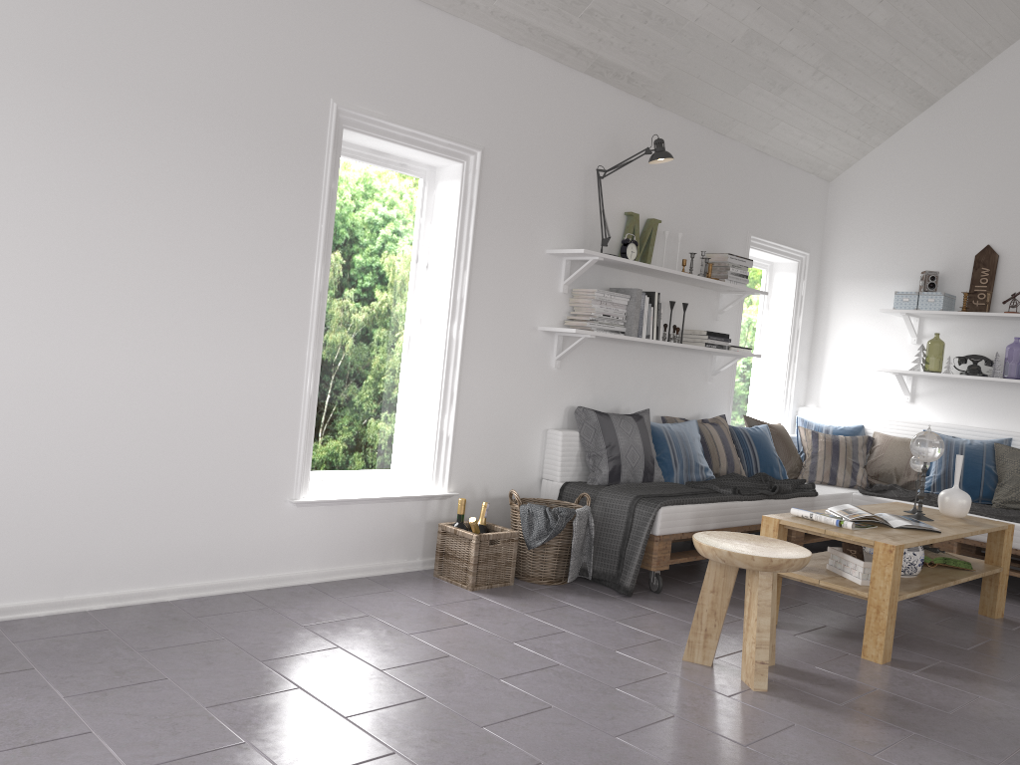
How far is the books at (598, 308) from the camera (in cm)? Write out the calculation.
Endpoints: (571, 308), (626, 310)
Physical size ~ 30.4 cm
Size in the image = sqrt((626 - 571)**2 + (310 - 308)**2) = 55 px
Focal length ~ 880 px
Distance = focal length * physical size / size in the image = 880 * 30.4 / 55 = 486.4 cm
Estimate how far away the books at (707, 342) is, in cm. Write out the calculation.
Endpoints: (684, 338), (729, 345)
Physical size ~ 28.9 cm
Size in the image = sqrt((729 - 684)**2 + (345 - 338)**2) = 46 px
Distance = focal length * physical size / size in the image = 880 * 28.9 / 46 = 552.9 cm
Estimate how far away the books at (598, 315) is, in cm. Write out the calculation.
Endpoints: (568, 316), (625, 317)
Physical size ~ 31.3 cm
Size in the image = sqrt((625 - 568)**2 + (317 - 316)**2) = 57 px
Distance = focal length * physical size / size in the image = 880 * 31.3 / 57 = 483.2 cm
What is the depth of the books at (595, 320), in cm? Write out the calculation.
Endpoints: (567, 317), (624, 321)
Physical size ~ 32.2 cm
Size in the image = sqrt((624 - 567)**2 + (321 - 317)**2) = 57 px
Distance = focal length * physical size / size in the image = 880 * 32.2 / 57 = 497.1 cm
